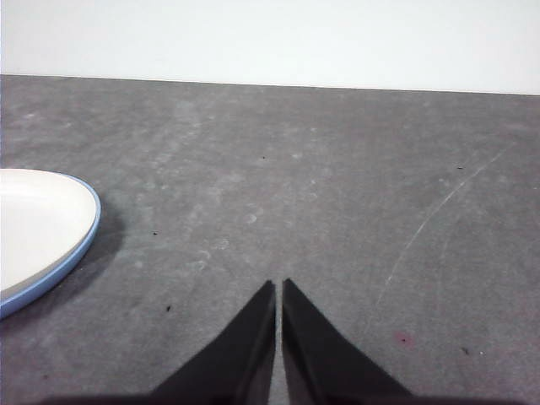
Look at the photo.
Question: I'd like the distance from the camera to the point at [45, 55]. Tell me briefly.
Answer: Measured from the camera, the point at [45, 55] is 28.3 in away.

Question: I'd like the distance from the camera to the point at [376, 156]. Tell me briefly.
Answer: Measured from the camera, the point at [376, 156] is 18.3 in away.

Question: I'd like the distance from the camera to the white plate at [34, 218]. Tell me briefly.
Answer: Measured from the camera, the white plate at [34, 218] is 13.5 in away.

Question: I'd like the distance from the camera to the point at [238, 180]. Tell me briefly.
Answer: Measured from the camera, the point at [238, 180] is 16.3 in away.

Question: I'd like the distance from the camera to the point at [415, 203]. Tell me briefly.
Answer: Measured from the camera, the point at [415, 203] is 14.9 in away.

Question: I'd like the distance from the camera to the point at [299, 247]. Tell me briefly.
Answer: Measured from the camera, the point at [299, 247] is 12.6 in away.

